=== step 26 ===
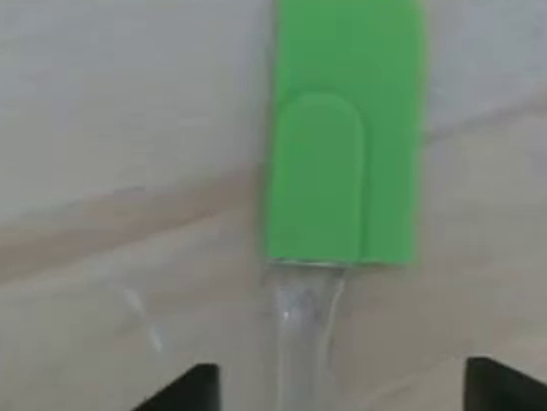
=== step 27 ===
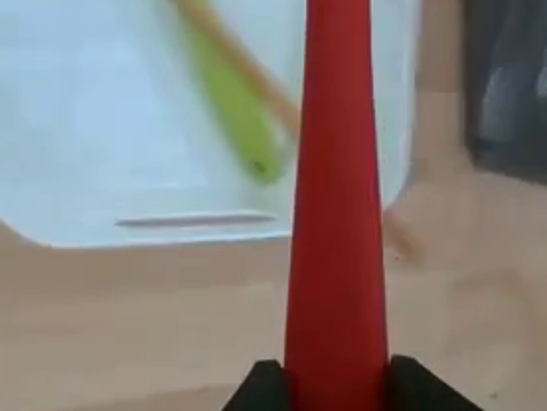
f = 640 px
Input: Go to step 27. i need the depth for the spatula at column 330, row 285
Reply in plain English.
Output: It's about 9.8 centimetres away.
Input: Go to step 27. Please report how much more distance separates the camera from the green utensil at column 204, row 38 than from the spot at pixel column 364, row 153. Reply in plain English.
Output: It's 16.6 centimetres deeper.
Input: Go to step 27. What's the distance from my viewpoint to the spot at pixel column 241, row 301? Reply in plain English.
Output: I'd estimate 29.6 centimetres.
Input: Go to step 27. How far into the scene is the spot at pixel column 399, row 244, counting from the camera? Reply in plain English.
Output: It's about 33.1 centimetres away.
